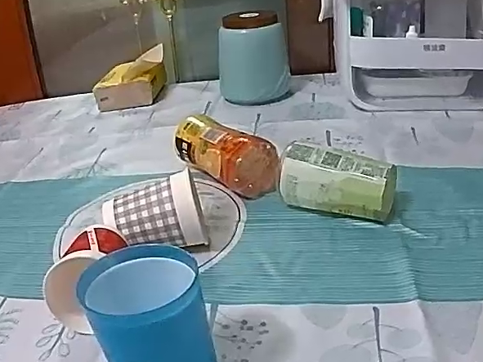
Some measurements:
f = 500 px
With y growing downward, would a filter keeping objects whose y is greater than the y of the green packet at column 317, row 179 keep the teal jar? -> no
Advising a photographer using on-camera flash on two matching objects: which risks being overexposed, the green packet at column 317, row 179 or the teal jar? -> the green packet
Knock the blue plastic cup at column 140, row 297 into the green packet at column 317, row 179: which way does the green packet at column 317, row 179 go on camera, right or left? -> right
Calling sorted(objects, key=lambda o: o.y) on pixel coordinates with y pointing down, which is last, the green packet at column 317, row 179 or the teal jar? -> the green packet
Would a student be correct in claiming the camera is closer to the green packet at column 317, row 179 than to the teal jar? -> yes
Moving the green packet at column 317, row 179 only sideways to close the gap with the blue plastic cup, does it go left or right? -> left
